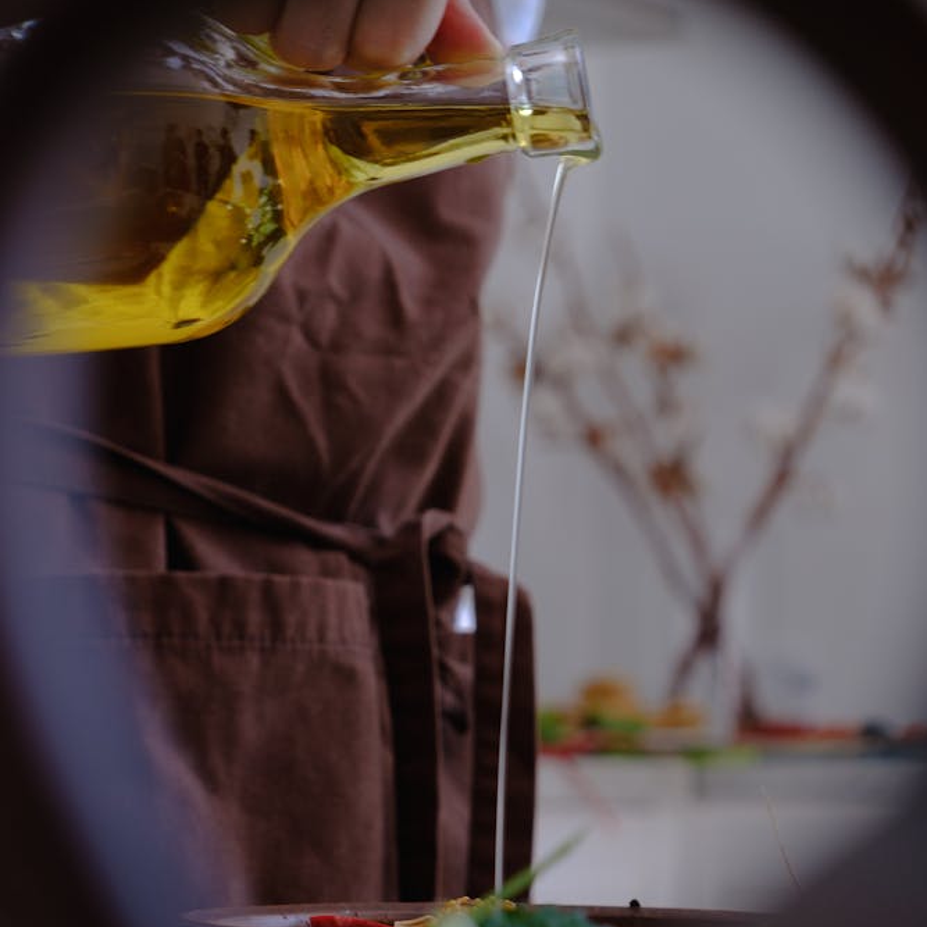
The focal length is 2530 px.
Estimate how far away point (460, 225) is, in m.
1.024
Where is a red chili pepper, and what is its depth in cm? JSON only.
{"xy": [353, 926], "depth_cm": 71.6}
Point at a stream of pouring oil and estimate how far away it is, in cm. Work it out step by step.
Position in the image: (519, 482)
Opposite edges: (501, 890), (563, 157)
Span in pixels = sqrt((563 - 501)**2 + (890 - 157)**2) = 736 px
True span ~ 23.4 cm
Depth = focal length * true span / span in pixels = 2530 * 23.4 / 736 = 80.4 cm
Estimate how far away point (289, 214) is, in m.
0.805
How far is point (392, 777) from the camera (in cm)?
99.9
